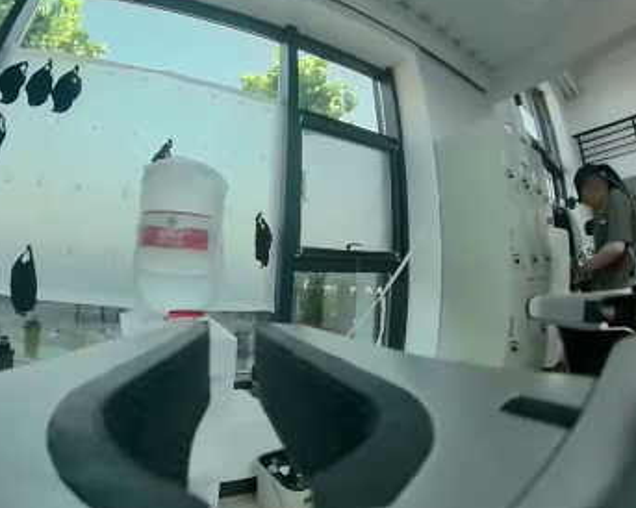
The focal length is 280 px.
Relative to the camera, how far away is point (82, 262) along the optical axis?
1.014 meters

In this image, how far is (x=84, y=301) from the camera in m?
1.030

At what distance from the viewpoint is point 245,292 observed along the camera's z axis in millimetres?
1473

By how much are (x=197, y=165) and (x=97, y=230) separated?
30.09 inches

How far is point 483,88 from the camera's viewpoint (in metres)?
2.538

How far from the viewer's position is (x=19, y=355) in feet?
2.818

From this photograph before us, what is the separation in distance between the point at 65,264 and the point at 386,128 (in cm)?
232.2

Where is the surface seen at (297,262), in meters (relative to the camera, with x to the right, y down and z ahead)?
(-0.109, 0.047, 1.567)

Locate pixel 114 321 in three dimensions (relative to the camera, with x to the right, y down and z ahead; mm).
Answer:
(-928, 377, 1125)

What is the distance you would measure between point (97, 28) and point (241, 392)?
2.204 metres

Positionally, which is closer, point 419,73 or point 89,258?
point 89,258

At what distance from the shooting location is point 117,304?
1.118 meters

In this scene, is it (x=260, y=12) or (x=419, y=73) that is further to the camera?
(x=419, y=73)

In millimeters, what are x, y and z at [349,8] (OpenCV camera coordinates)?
(333, -1648, 1516)

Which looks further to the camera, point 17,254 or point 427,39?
point 427,39

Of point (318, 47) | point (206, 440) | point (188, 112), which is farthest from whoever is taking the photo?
point (318, 47)

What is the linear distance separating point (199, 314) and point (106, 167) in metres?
0.920

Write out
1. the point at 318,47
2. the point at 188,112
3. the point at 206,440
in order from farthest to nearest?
the point at 318,47, the point at 188,112, the point at 206,440

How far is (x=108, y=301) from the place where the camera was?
3.586ft

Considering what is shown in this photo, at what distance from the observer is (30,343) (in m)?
0.893

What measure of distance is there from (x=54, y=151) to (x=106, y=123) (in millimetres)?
304

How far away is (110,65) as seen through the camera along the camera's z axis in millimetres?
987

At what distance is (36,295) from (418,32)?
299.6 cm
